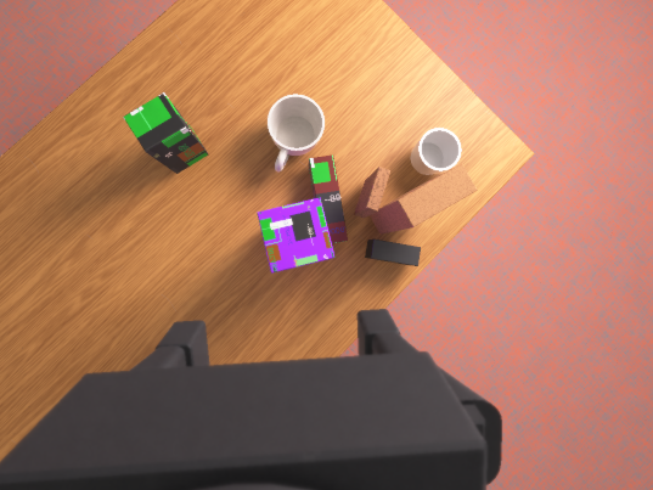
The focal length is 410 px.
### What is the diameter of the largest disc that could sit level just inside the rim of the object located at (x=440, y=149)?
5.0 centimetres

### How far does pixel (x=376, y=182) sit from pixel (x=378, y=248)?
9.3 centimetres

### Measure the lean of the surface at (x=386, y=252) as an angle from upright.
89°

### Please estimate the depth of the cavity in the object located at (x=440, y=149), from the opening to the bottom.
4.7 centimetres

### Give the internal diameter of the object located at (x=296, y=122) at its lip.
6.6 centimetres

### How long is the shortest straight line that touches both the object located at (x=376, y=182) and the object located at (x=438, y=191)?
0.5 centimetres

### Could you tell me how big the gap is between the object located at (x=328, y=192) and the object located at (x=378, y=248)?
3.2 centimetres

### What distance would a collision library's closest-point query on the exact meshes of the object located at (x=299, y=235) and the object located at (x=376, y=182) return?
5.9 centimetres

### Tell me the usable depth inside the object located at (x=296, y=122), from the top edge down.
5.6 centimetres

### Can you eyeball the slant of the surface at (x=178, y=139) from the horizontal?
89°

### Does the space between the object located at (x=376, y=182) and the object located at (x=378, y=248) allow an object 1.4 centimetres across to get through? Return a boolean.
true

